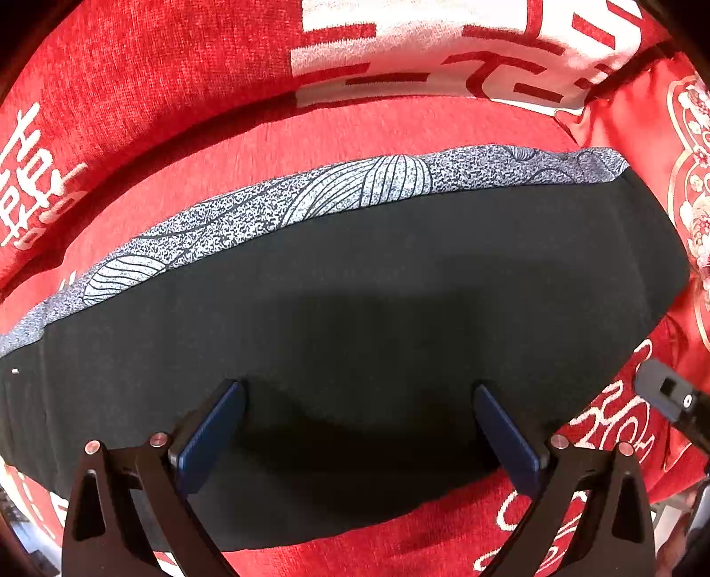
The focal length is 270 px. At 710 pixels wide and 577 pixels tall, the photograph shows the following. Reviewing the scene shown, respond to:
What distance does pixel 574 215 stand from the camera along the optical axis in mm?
125

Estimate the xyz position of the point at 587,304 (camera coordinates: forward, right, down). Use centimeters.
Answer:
(11.1, 12.6, 0.1)

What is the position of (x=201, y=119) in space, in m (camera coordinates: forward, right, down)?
(0.148, -0.117, -0.139)

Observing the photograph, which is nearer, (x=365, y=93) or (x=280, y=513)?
(x=280, y=513)

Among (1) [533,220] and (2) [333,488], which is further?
(1) [533,220]

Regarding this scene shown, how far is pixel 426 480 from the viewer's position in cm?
9.8

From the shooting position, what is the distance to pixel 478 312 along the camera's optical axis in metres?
0.11

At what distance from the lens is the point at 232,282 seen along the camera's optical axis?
115 mm

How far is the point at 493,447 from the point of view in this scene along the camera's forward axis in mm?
86

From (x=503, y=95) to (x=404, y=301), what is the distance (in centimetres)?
26.3

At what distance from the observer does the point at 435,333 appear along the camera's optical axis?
0.359ft

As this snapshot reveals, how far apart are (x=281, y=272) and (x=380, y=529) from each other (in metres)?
0.13

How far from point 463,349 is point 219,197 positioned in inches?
5.39

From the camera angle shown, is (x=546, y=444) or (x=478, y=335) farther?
(x=478, y=335)

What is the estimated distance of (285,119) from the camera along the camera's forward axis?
17.2 centimetres

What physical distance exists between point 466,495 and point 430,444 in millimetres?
42

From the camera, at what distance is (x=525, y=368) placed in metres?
0.10

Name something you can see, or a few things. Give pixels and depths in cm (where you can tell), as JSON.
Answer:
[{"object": "grey patterned band", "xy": [355, 187]}, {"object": "pants", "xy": [399, 310], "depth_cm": 11.2}, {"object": "red cover", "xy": [333, 132], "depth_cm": 16.5}]
